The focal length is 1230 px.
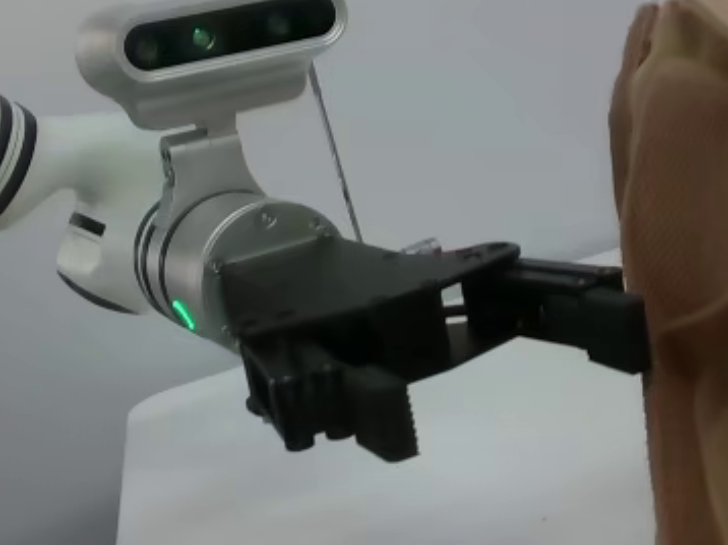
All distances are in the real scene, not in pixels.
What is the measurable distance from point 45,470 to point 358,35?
1.251ft

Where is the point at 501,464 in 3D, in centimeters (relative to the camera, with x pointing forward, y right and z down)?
(60.1, 6.6, 9.3)

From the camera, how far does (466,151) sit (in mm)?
857

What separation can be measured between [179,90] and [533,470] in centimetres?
26.8

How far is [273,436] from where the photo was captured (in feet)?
2.36

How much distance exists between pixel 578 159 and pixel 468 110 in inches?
3.41

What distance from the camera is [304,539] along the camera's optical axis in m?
0.58

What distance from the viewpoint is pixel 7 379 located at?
862 millimetres

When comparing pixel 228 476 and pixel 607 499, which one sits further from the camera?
pixel 228 476

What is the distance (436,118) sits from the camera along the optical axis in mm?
848

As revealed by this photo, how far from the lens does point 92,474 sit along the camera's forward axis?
2.913ft

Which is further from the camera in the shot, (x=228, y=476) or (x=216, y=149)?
(x=228, y=476)

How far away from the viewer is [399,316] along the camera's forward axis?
34.8 centimetres

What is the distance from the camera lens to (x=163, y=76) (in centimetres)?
41.0

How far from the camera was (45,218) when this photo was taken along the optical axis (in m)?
0.84

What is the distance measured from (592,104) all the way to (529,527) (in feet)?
1.33

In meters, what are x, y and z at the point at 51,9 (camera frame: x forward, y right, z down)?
(0.794, -0.203, -0.172)

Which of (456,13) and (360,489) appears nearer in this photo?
(360,489)

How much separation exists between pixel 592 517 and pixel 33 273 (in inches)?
18.36

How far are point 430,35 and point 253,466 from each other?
12.84 inches

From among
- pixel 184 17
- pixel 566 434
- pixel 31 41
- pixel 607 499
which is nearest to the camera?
pixel 184 17

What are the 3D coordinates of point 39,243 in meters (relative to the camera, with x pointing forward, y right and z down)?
(0.843, -0.224, -0.020)

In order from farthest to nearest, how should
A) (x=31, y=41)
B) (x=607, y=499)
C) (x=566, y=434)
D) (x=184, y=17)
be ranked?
(x=31, y=41)
(x=566, y=434)
(x=607, y=499)
(x=184, y=17)
